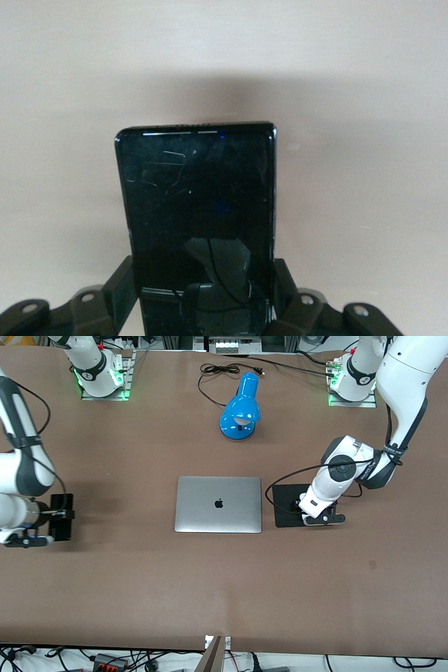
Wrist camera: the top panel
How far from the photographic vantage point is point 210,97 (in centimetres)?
20.8

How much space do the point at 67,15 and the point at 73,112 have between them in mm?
70

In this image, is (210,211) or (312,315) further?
(210,211)

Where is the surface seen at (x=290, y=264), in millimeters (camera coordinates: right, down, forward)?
(62, 91, 259)

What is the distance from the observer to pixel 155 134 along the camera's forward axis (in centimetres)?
11.7

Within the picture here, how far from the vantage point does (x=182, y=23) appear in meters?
0.19

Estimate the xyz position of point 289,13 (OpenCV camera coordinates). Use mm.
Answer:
(44, -108, 187)

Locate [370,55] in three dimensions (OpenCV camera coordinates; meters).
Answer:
(0.104, -0.082, 0.194)

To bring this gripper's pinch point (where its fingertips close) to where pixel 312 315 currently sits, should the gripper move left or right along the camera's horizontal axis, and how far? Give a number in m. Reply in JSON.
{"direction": "right", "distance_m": 0.043}

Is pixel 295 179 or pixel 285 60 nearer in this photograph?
pixel 285 60

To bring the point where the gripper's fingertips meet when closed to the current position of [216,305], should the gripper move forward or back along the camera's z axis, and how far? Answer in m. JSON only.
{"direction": "back", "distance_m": 0.029}

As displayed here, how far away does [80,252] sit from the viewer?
0.27m

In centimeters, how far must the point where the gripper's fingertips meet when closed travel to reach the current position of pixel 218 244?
4.5

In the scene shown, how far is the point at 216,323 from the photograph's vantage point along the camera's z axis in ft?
0.45

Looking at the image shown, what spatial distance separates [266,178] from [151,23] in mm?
149

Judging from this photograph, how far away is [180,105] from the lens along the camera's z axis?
0.694 ft

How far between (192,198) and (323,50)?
148 millimetres

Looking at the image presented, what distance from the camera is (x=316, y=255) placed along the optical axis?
0.834 feet

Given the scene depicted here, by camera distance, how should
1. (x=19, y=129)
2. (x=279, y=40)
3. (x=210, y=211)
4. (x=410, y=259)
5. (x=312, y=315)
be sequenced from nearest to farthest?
(x=312, y=315) → (x=210, y=211) → (x=279, y=40) → (x=19, y=129) → (x=410, y=259)

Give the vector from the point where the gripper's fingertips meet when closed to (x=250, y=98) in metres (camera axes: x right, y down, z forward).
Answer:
(0.030, -0.113, 0.044)

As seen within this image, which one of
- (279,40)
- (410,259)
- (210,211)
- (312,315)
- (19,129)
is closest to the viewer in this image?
(312,315)

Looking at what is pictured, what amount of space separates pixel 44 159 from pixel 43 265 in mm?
117

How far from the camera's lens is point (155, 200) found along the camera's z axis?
0.12 metres

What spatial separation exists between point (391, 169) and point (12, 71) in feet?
1.02

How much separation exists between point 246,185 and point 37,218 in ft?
0.77

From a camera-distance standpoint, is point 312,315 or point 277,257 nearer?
point 312,315

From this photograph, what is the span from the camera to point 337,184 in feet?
0.75
